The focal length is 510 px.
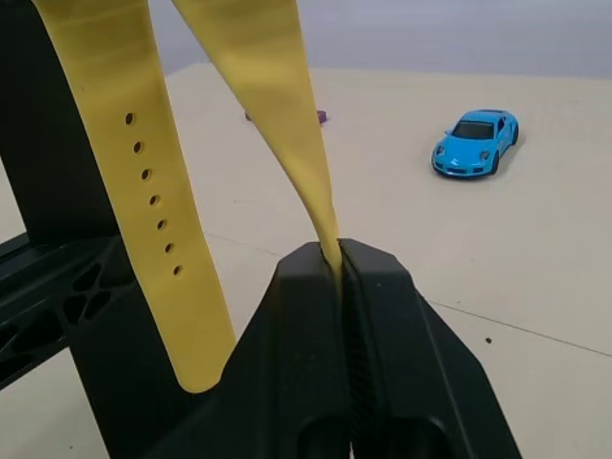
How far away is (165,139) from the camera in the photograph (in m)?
0.11

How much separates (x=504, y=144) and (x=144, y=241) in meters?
0.36

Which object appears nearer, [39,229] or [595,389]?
[39,229]

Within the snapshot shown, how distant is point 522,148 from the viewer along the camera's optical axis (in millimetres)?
418

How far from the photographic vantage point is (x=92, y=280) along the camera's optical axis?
132 mm

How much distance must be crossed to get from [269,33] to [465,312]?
21.7 cm

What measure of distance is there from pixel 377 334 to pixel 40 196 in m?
0.10

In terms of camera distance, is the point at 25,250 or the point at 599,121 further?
the point at 599,121

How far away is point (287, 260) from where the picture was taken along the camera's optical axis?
8.9cm

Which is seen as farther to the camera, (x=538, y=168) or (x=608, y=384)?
(x=538, y=168)

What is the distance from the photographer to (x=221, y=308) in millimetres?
129

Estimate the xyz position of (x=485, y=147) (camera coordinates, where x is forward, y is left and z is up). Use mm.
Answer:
(380, -131, 60)

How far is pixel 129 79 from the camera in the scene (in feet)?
0.31

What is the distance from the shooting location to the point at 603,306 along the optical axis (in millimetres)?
256

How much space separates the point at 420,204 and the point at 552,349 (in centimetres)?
14.6

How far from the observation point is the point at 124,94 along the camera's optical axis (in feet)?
0.31

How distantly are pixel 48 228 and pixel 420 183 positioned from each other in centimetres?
30.2

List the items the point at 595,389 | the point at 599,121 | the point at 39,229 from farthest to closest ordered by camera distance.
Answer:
1. the point at 599,121
2. the point at 595,389
3. the point at 39,229

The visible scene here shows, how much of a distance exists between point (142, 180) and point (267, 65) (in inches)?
1.66

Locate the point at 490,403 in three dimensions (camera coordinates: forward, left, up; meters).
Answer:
(0.064, -0.022, -0.021)

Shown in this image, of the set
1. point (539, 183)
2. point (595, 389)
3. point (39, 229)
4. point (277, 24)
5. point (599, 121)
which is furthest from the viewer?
point (599, 121)

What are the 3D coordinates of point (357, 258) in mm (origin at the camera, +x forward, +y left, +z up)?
(83, -8, -5)

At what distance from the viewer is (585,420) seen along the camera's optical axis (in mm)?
203
